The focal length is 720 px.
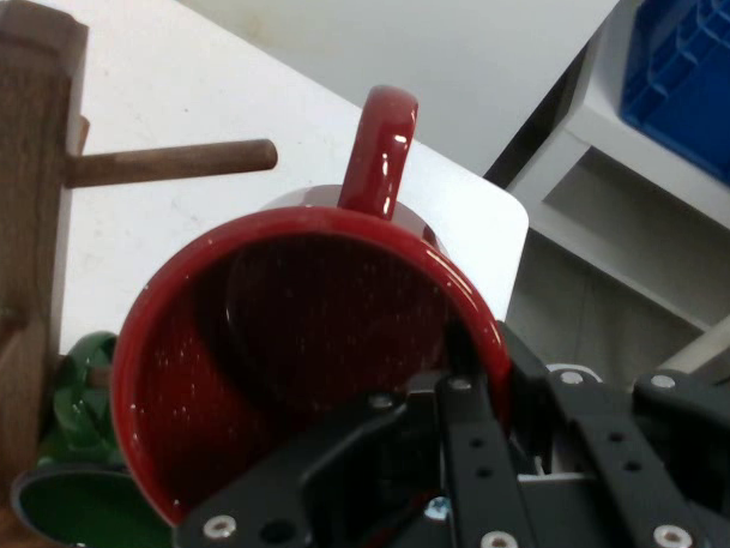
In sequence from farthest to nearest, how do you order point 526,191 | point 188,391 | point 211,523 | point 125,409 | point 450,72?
point 526,191
point 450,72
point 188,391
point 125,409
point 211,523

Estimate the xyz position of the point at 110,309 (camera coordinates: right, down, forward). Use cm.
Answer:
(-16.8, 2.4, 48.1)

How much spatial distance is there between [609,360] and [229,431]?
131.9 centimetres

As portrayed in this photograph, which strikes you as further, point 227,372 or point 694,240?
point 694,240

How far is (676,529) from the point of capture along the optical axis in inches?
3.71

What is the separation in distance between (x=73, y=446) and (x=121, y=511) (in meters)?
0.068

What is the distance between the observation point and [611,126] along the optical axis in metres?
1.070

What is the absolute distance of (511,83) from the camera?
107.7cm

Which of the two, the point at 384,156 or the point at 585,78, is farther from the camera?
the point at 585,78

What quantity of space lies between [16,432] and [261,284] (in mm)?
161

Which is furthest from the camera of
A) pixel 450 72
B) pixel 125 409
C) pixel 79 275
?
pixel 450 72

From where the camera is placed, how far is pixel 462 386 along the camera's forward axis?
14.7cm

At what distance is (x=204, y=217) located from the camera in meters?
0.551

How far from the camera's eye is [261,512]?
0.110m

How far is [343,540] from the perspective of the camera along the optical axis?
5.18 inches

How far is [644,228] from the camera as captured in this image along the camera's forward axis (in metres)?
1.370

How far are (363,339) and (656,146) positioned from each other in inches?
37.70

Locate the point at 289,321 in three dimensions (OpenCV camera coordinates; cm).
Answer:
(-2.4, 1.5, 23.1)

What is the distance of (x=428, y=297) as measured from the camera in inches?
8.71

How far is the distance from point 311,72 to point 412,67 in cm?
16.1

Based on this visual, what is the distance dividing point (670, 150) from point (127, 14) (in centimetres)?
78.3

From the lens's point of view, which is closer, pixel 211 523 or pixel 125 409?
pixel 211 523

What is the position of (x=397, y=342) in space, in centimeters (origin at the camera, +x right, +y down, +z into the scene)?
(1.0, 2.2, 23.1)
